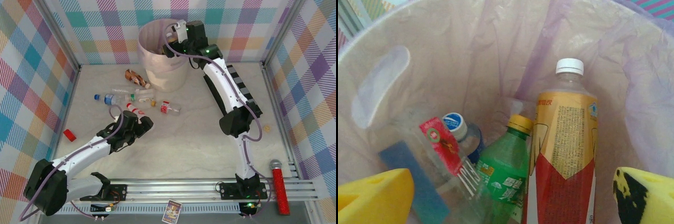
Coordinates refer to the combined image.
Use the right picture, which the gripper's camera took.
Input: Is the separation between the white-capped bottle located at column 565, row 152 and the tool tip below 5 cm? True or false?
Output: False.
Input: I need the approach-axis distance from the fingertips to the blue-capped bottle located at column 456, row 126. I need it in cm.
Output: Approximately 15.9 cm.
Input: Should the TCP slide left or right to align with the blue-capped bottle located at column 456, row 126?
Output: Left.
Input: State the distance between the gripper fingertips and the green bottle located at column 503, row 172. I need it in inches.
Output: Approximately 5.8 in.
